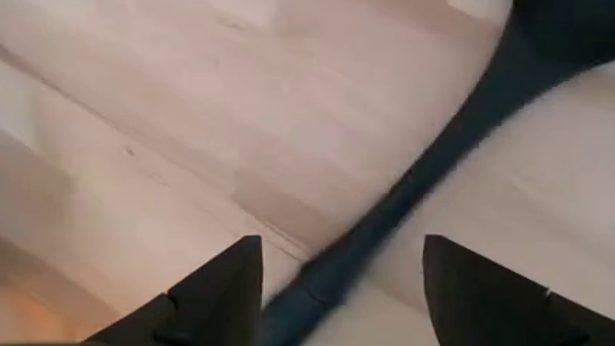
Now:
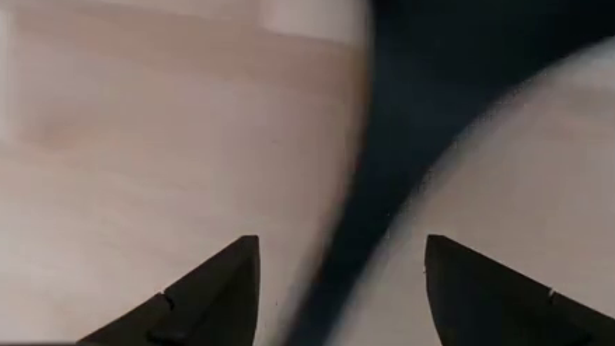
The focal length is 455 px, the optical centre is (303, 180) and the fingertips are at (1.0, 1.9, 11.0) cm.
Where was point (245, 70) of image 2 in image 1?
[426, 25]
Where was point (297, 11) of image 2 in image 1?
out of view
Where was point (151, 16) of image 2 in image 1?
out of view
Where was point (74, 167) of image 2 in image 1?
[300, 56]
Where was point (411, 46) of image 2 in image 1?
[530, 32]
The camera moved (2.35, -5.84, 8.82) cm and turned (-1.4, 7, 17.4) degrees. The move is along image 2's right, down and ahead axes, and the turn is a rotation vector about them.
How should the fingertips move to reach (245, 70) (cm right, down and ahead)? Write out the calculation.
Match in image 1: (426, 25)
Lens distortion: small
With the camera's turn undone = (426, 25) rotated by (1.4, -7, -17.4) degrees = (317, -6)
Shift in y = -6 − 70 = -76 px
Pixels from centre = -6 − 180 = -186 px
Depth = (focal length × move down − pixels from centre × move ahead) / shift = (455 × (-5.84) − (-186) × 8.82) / (-76) = (-2657.2 − (-1640.52)) / (-76) = -1016.68 / (-76) = 13.4 cm
Right of the camera = (x − centre x) × depth / focal length = (245 − 303) × 13.4 / 455 = -1.7 cm
Down from the camera = (y − centre y) × depth / focal length = (70 − 180) × 13.4 / 455 = -3.2 cm
From the fingertips = (right, down, depth) − fingertips = (-1.7, -3.2, 13.4) − (1.0, 1.9, 11.0) = (-2.7, -5.1, 2.4) cm
Between the fingers? no
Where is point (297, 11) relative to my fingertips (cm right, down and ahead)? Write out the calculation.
Match in image 1: out of view, so can't triangulate
Depth ≈ 12.2 cm
Right of the camera = (x − centre x) × depth / focal length = (297 − 303) × 12.2 / 455 = -0.2 cm
Down from the camera = (y − centre y) × depth / focal length = (11 − 180) × 12.2 / 455 = -4.5 cm
From the fingertips = (right, down, depth) − fingertips = (-0.2, -4.5, 12.2) − (1.0, 1.9, 11.0) = (-1.2, -6.4, 1.2) cm
Between the fingers? no
